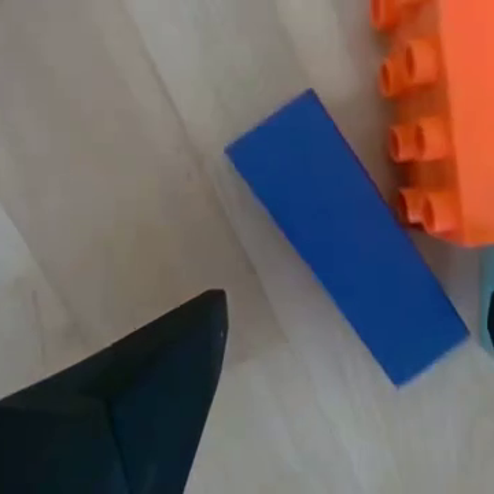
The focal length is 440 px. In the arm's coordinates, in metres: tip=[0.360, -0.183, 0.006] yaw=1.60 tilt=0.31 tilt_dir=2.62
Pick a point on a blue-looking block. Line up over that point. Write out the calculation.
Blue-looking block: pixel (298, 163)
Spot straight below the gripper: (350, 316)
Gap right in the image ≈ -0.013 m
Gap up in the image ≈ 0.037 m
Image right, in the arm's axes = (cos(yaw), sin(yaw)) = (cos(1.60), sin(1.60)) = (-0.029, 1.000)
Image up, in the arm's axes = (-sin(yaw), cos(yaw)) = (-1.000, -0.029)
Move = gap right × image right + gap up × image up = -0.013 × (-0.029, 1.000) + 0.037 × (-1.000, -0.029) = (-0.037, -0.014) m
Target = tip + move = (0.360, -0.183) + (-0.037, -0.014) = (0.323, -0.197) m
Length of the move = √((-0.037)² + (-0.014)²) = 0.040 m
Lined up already (within 0.02 m)? 0.040 ≥ 0.02, so no
